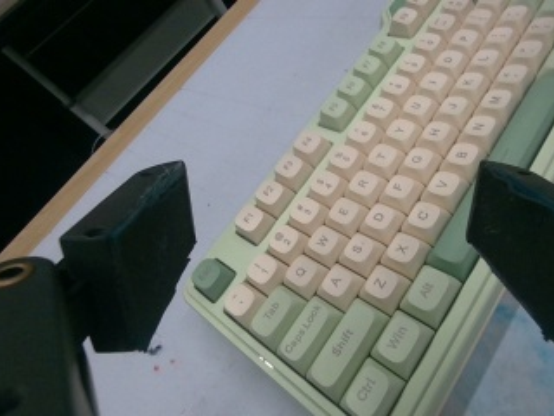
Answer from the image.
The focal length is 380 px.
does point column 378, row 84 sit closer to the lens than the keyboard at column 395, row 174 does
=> Nope
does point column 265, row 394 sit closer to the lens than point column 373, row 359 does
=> Nope
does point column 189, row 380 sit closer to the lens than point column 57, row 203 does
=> Yep
